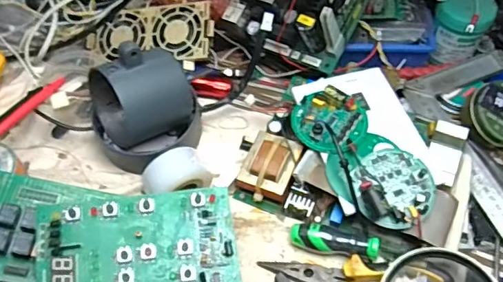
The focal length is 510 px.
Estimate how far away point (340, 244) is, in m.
0.446
